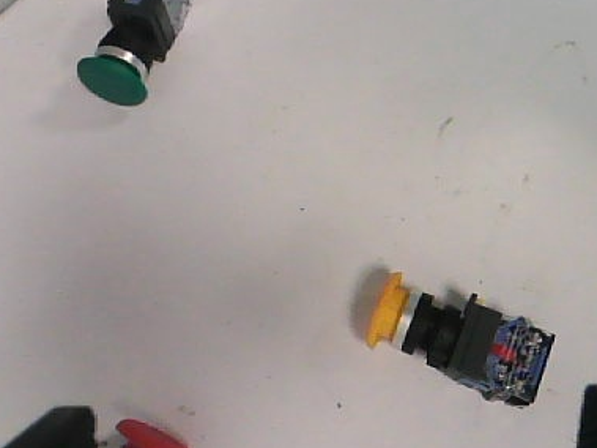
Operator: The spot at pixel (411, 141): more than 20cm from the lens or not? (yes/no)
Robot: Yes
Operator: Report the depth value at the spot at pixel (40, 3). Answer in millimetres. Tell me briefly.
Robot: The distance between the lens and the spot at pixel (40, 3) is 452mm.
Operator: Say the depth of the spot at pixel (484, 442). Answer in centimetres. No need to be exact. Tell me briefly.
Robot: The spot at pixel (484, 442) is at a depth of 34cm.
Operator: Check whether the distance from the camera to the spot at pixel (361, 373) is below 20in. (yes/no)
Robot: Yes
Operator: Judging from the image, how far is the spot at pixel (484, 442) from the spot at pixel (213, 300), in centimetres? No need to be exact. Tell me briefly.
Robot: distance from the spot at pixel (484, 442) to the spot at pixel (213, 300) is roughly 14cm
